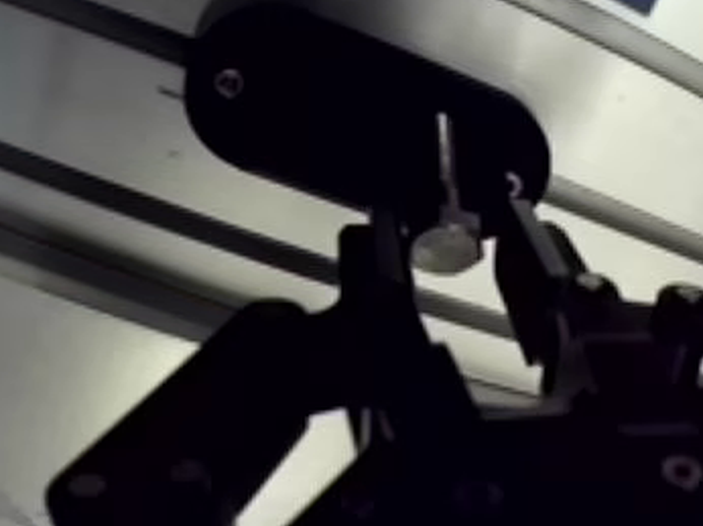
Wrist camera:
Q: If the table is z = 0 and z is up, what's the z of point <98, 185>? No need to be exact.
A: 0.00m
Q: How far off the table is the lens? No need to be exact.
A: 0.20m
